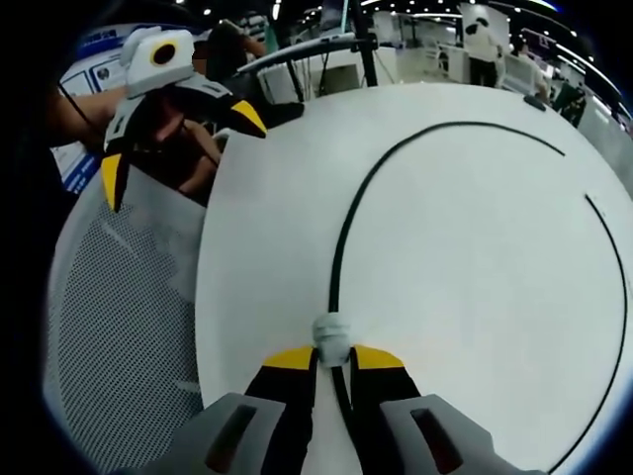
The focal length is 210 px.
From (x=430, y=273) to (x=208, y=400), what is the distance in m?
0.21

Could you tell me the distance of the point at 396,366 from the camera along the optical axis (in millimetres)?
77

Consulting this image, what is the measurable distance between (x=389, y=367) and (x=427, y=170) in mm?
200

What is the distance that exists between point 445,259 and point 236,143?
0.39 metres

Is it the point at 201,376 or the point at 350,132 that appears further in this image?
the point at 350,132

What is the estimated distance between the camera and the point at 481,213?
0.513ft

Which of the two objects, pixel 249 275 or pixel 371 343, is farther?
pixel 249 275

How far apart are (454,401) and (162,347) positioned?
25.4 centimetres

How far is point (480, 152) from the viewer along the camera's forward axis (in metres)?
0.20

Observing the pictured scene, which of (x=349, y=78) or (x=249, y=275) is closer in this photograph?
(x=249, y=275)

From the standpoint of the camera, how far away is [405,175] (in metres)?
0.20

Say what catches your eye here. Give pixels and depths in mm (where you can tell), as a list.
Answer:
- cable [346,228]
- gland [331,337]: 113 mm

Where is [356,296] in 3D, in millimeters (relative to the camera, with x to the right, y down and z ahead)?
(22, 36, 145)

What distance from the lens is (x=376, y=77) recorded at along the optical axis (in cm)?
47.0

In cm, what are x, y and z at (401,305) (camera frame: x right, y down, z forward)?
(5.2, 4.1, 13.4)

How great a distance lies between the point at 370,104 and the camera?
1.062 feet

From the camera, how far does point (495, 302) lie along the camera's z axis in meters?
0.12

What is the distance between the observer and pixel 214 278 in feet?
0.60
